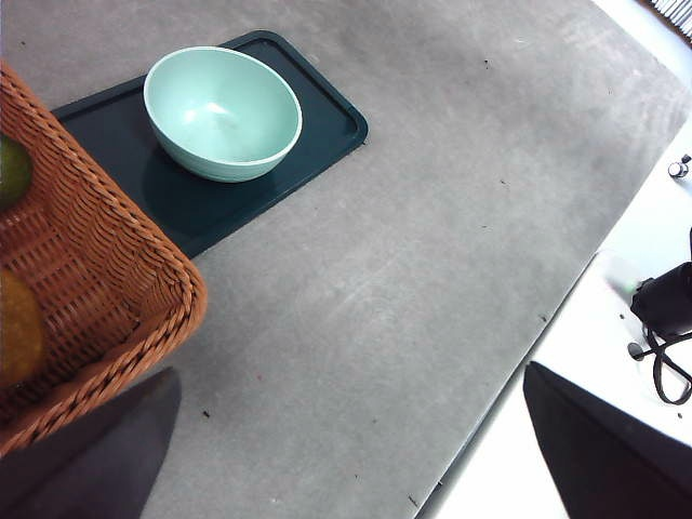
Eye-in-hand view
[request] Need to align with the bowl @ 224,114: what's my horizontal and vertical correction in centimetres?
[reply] Translate 11.8cm to the left and 3.9cm up.
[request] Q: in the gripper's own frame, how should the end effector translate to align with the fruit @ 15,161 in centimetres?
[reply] The move is 21.7cm to the left and 2.0cm up.
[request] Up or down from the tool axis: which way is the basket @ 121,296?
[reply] In gripper coordinates, the vertical direction toward the basket @ 121,296 is down.
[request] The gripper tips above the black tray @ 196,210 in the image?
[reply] No.
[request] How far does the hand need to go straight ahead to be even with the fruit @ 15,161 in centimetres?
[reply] Still 21.2cm.
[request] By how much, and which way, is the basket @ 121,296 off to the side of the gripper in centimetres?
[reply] I'd say 16.1cm to the left.
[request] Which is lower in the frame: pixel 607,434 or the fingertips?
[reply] In the frame, pixel 607,434 appears lower than the fingertips.
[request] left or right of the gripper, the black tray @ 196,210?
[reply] That's left.
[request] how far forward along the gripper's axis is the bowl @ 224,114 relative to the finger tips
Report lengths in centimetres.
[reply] Around 35.7cm to go.
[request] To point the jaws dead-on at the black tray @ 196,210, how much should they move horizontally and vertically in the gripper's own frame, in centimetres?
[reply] Aligning the claw with the black tray @ 196,210 in the gripper's own frame takes 12.8cm to the left and 3.0cm down.
